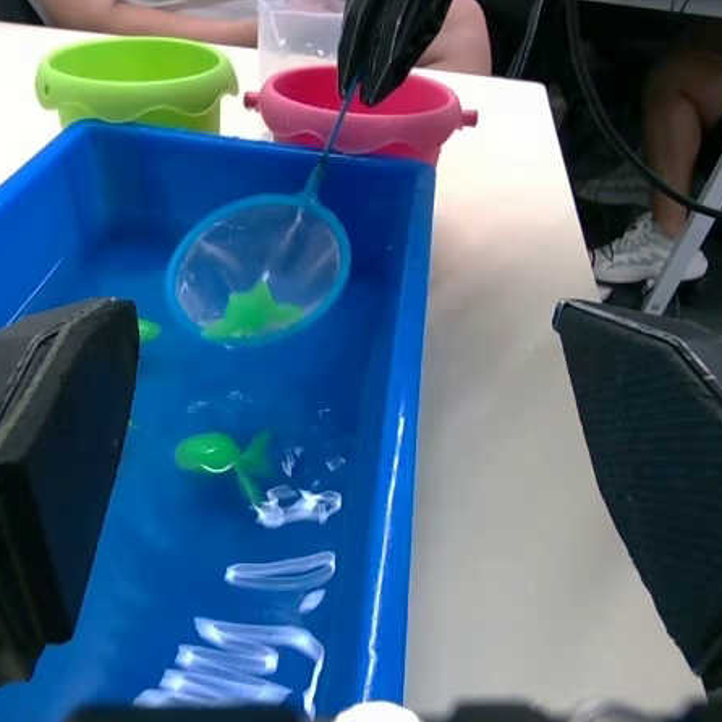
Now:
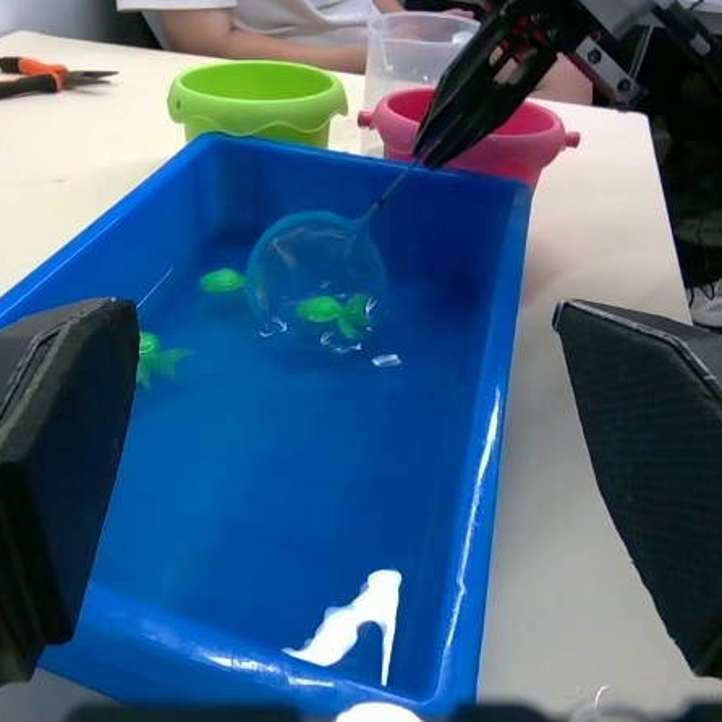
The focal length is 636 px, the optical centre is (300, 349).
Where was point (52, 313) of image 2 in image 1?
on the gripper
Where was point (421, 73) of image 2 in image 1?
[316, 47]
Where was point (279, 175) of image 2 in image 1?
[165, 164]
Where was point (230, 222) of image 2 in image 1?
[116, 217]
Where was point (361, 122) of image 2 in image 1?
[248, 104]
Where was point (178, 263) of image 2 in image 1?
[59, 267]
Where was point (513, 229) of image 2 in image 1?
[414, 215]
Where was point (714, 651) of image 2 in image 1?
on the gripper
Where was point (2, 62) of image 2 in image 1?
out of view
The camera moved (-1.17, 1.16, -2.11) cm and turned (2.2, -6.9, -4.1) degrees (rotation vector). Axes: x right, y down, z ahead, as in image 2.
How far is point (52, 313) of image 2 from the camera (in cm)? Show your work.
In image 1: it moves with the camera, so can't triangulate
Estimated depth: about 8.0 cm
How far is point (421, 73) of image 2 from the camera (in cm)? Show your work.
In image 1: (316, 47)
Lens distortion: small
Without the rotation = (316, 47) rotated by (-2.2, 6.9, 4.1) degrees = (413, 78)
Disparity in x = 413 - 421 = -8 px, too small to triangulate
Estimated depth: about 44.5 cm
